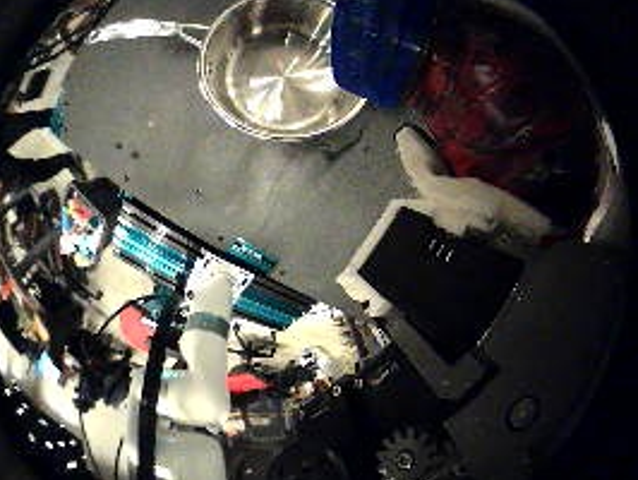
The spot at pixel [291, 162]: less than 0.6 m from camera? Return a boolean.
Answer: true
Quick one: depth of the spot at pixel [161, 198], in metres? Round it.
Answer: 0.23 m
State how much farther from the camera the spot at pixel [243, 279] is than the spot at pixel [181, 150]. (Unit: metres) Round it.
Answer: 0.24 m
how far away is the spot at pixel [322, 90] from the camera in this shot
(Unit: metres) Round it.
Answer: 0.20 m
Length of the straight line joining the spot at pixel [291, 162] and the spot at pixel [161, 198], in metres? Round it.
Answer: 0.22 m
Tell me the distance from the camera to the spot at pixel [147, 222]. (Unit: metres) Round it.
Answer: 0.31 m
